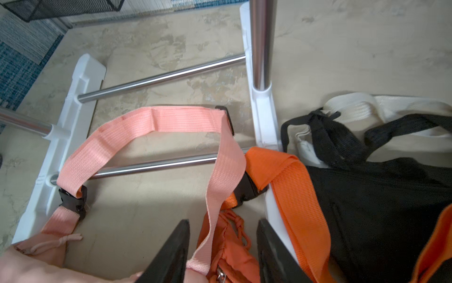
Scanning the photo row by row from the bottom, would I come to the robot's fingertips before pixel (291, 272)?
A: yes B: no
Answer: B: no
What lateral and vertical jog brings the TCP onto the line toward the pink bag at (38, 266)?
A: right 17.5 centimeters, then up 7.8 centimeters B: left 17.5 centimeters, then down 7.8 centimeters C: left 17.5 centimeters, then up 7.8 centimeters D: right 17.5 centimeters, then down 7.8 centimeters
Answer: B: left 17.5 centimeters, then down 7.8 centimeters
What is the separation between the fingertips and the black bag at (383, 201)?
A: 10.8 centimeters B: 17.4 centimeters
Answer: B: 17.4 centimeters
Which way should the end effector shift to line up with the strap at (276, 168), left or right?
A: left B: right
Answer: B: right
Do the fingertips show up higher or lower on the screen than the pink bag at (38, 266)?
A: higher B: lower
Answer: A: higher
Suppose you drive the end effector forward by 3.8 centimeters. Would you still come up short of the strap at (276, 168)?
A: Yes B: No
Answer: A: Yes
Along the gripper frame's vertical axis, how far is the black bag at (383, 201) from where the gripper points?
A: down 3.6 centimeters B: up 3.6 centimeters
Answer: A: down 3.6 centimeters
